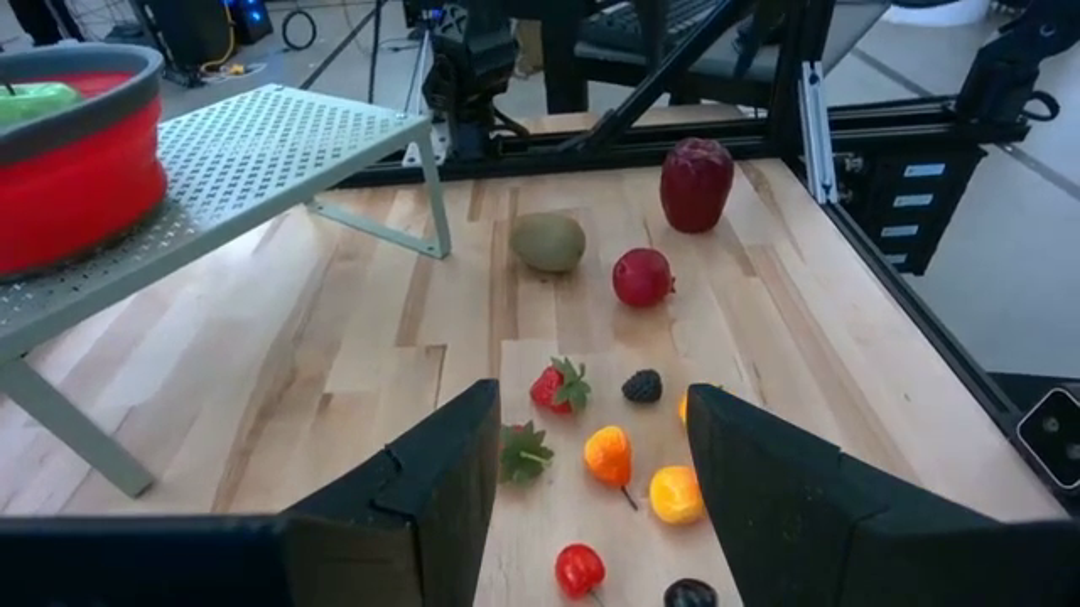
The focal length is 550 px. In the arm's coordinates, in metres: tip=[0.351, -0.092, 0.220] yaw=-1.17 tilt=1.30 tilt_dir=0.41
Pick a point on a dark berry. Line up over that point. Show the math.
Dark berry: at (643, 388)
Going straight down, the gripper lands: below the picture
Gap right in the picture ~ 0.051 m
Gap up in the picture ~ 0.189 m
Picture right, in the arm's axes = (cos(yaw), sin(yaw)) = (cos(-1.17), sin(-1.17)) = (0.390, -0.921)
Picture up, in the arm's axes = (-sin(yaw), cos(yaw)) = (0.921, 0.390)
Move = gap right * picture right + gap up * picture up = 0.051 * (0.390, -0.921) + 0.189 * (0.921, 0.390) = (0.194, 0.027) m
New position = tip + move = (0.351, -0.092) + (0.194, 0.027) = (0.545, -0.065) m
Distance to move = sqrt(0.194**2 + 0.027**2) = 0.196 m
Lined up before moving (within 0.02 m)? 0.196 >= 0.02, so no
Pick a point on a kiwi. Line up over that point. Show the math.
Kiwi: at (545, 235)
Going straight down, the gripper lands: below the picture
Gap right in the picture ~ -0.014 m
Gap up in the picture ~ 0.344 m
Picture right, in the arm's axes = (cos(yaw), sin(yaw)) = (cos(-1.17), sin(-1.17)) = (0.390, -0.921)
Picture up, in the arm's axes = (-sin(yaw), cos(yaw)) = (0.921, 0.390)
Move = gap right * picture right + gap up * picture up = -0.014 * (0.390, -0.921) + 0.344 * (0.921, 0.390) = (0.311, 0.147) m
New position = tip + move = (0.351, -0.092) + (0.311, 0.147) = (0.662, 0.055) m
Distance to move = sqrt(0.311**2 + 0.147**2) = 0.344 m
Lined up before moving (within 0.02 m)? 0.344 >= 0.02, so no
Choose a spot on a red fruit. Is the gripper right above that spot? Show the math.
Red fruit: at (699, 166)
Going straight down, the gripper lands: below the picture
Gap right in the picture ~ 0.123 m
Gap up in the picture ~ 0.390 m
Picture right, in the arm's axes = (cos(yaw), sin(yaw)) = (cos(-1.17), sin(-1.17)) = (0.390, -0.921)
Picture up, in the arm's axes = (-sin(yaw), cos(yaw)) = (0.921, 0.390)
Move = gap right * picture right + gap up * picture up = 0.123 * (0.390, -0.921) + 0.390 * (0.921, 0.390) = (0.407, 0.039) m
New position = tip + move = (0.351, -0.092) + (0.407, 0.039) = (0.758, -0.053) m
Distance to move = sqrt(0.407**2 + 0.039**2) = 0.409 m
Lined up (within 0.02 m)? 0.409 >= 0.02, so no
